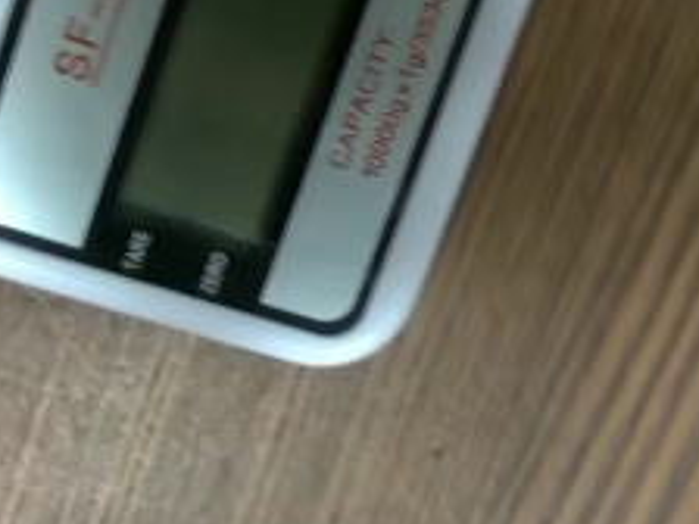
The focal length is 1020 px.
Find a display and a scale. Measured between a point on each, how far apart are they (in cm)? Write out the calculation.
Display: pixel (244, 79), depth: about 13.1 cm
Scale: pixel (104, 51), depth: about 12.8 cm
Gap across the image: about 1.8 cm
Depth gap = 13.1 - 12.8 = 0.3 cm
Distance = sqrt(gap across the image^2 + depth gap^2) = sqrt(1.8^2 + 0.3^2) = 1.8 cm
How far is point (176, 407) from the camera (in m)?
0.156
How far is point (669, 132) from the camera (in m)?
0.154
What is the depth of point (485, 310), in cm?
15.6
